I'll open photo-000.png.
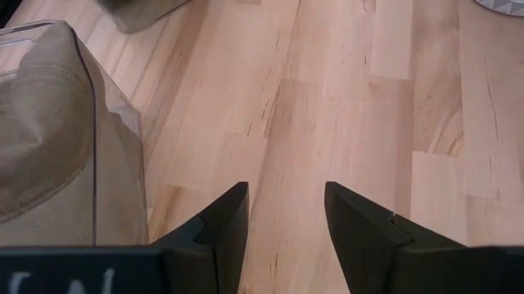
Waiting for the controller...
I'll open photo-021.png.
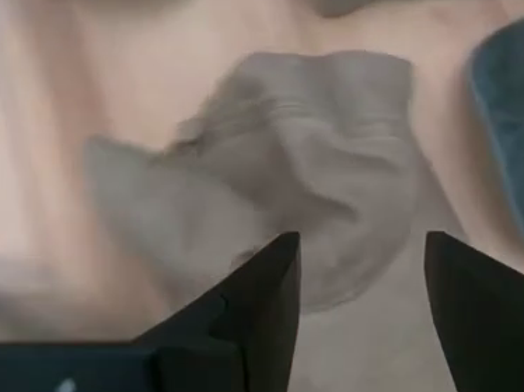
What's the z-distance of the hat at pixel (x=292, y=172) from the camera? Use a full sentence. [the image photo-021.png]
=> The photo places the hat at pixel (x=292, y=172) at a depth of 21.3cm.
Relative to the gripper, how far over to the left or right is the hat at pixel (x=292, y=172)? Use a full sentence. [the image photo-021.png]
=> The left-right offset of the hat at pixel (x=292, y=172) with respect to the end effector is 2.6cm left.
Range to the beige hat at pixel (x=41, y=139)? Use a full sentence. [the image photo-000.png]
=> The beige hat at pixel (x=41, y=139) lies at roughly 15.0cm from the camera.
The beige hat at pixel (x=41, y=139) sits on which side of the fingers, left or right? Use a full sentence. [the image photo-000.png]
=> The lateral correction needed for the beige hat at pixel (x=41, y=139) is to the left.
